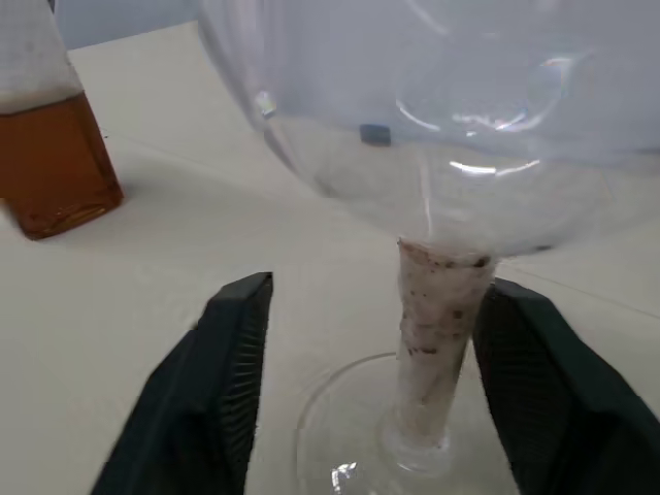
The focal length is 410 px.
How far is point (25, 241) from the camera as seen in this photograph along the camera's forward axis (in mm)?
231

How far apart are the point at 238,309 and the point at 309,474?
7.5 centimetres

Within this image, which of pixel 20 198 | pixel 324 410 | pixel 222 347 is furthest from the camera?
pixel 20 198

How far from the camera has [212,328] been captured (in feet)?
0.224

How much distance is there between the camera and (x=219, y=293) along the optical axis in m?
0.080

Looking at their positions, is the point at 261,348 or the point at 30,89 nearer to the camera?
the point at 261,348

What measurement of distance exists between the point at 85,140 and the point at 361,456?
19.7 cm

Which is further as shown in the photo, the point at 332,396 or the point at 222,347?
the point at 332,396

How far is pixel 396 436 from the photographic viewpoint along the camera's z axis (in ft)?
0.414

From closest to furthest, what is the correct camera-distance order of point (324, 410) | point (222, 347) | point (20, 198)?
point (222, 347) → point (324, 410) → point (20, 198)

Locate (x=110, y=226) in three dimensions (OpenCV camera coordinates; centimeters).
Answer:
(-12.5, -1.3, 24.2)

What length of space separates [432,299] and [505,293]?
1.7 cm

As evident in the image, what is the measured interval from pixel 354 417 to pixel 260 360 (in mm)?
68

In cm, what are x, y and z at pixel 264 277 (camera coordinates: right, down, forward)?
(-1.2, 0.6, 8.9)

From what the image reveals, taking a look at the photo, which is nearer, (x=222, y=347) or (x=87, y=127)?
(x=222, y=347)

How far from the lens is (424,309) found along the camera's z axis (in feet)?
0.253

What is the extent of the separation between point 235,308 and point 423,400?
0.052 metres

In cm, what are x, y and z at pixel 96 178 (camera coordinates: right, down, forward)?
(-12.1, -3.8, 21.8)

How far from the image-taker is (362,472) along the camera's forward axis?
0.391ft

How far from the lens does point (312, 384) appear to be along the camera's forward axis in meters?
0.146

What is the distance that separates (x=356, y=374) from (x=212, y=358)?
95 mm

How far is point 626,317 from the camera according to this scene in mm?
170

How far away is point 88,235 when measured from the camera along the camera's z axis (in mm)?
236
